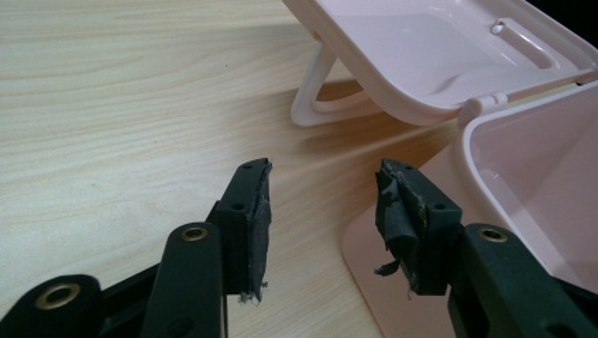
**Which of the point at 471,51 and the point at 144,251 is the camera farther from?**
point at 471,51

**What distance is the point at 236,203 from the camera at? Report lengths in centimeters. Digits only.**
7.7

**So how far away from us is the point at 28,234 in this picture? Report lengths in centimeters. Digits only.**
16.7

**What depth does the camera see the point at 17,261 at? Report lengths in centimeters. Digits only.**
16.0

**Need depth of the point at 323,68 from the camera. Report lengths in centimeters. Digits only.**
18.8

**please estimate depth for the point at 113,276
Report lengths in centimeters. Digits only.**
17.0

